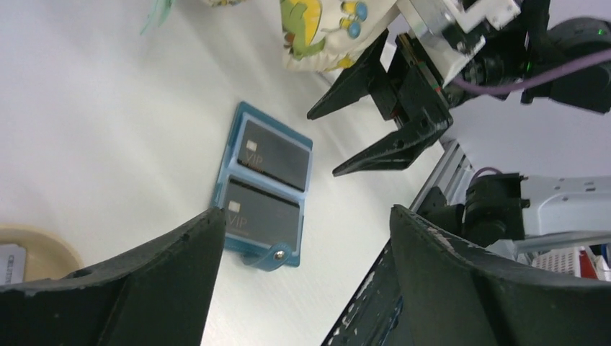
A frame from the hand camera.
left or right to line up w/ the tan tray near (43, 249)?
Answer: Left.
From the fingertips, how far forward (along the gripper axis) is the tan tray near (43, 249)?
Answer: Approx. 0.005 meters.
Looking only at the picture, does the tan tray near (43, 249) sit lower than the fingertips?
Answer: Yes.
